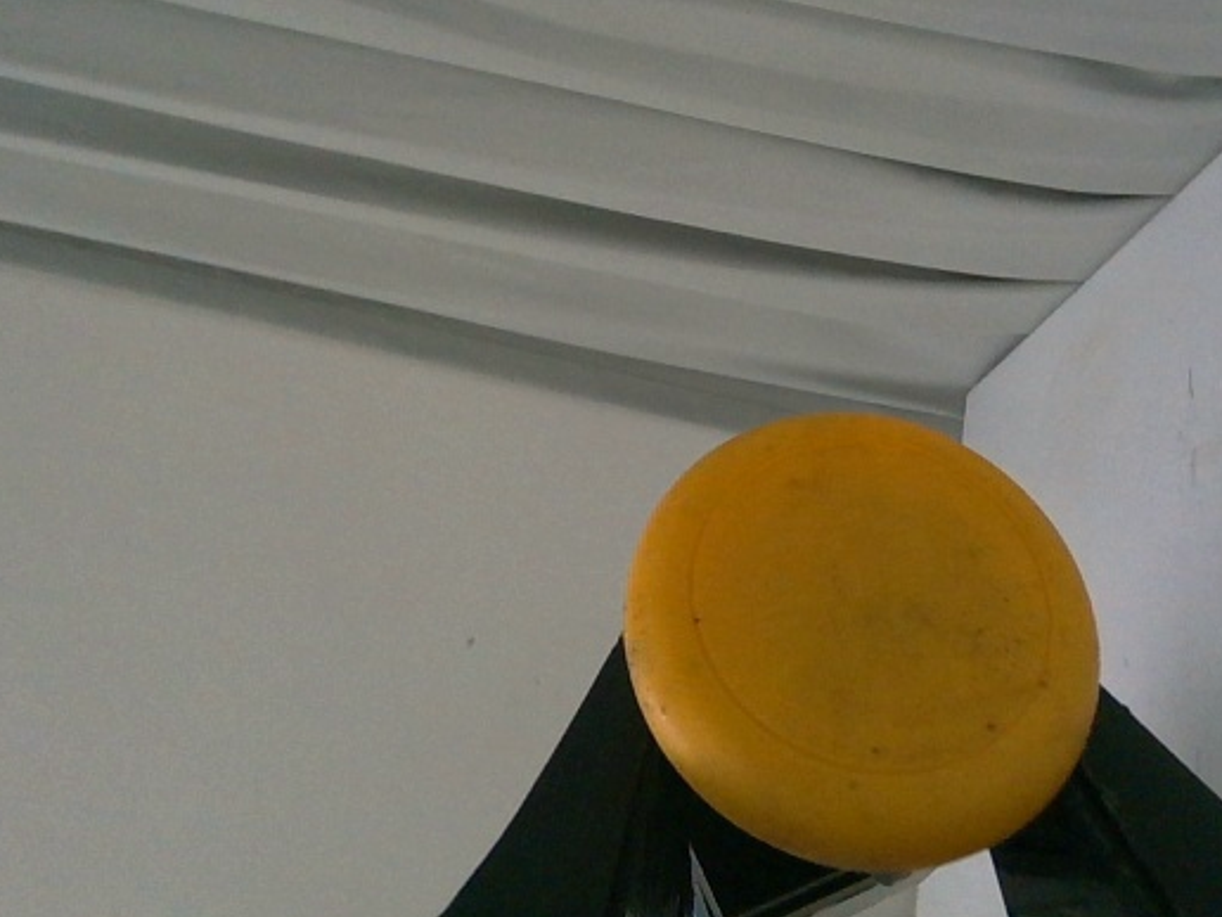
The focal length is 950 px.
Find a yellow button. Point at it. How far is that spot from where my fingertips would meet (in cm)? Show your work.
Where the fingertips would meet: at (779, 597), depth ≈ 10.0 cm
Yellow button: at (863, 636), depth ≈ 6.9 cm
Forward = object depth − fingertip depth = 6.9 − 10.0 = -3.1 cm
Right of the fingertips ≈ 0.4 cm
Down from the fingertips ≈ -0.4 cm
Straight-line distance = √(forward² + right² + down²) = √((-3.1)² + 0.4² + (-0.4)²) = 3.2 cm
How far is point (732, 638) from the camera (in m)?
0.069
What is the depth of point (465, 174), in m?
0.636
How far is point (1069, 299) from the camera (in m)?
0.715
